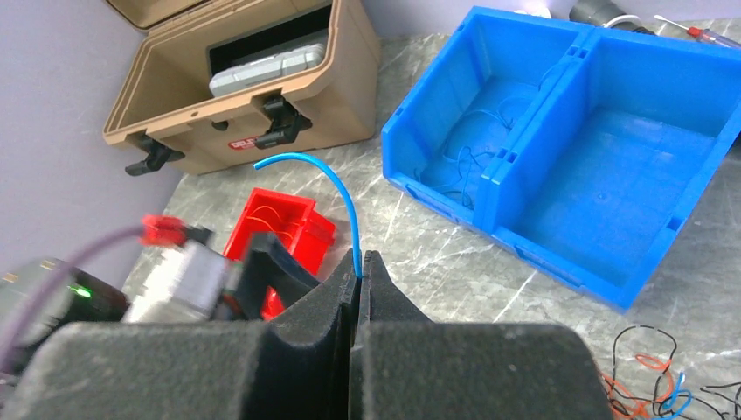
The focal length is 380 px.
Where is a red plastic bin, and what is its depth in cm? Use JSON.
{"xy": [281, 213], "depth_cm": 57.4}
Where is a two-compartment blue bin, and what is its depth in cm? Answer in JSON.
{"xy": [562, 129], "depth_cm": 42.7}
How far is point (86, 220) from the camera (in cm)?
69.4
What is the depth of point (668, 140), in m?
0.421
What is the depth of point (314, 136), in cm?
60.1
